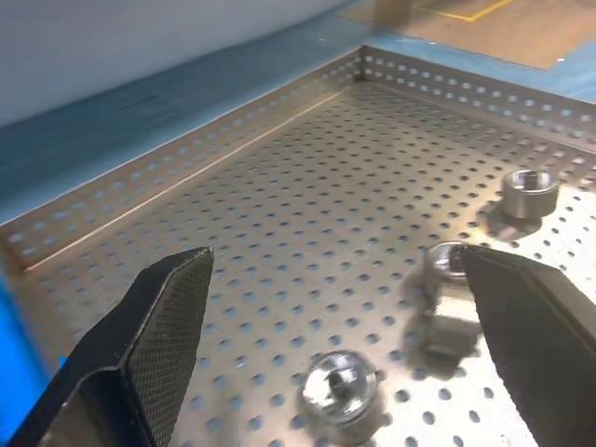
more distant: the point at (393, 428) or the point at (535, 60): the point at (535, 60)
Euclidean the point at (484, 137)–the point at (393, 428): 27.6 cm
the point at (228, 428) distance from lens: 17.6 cm
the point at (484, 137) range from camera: 33.6 cm
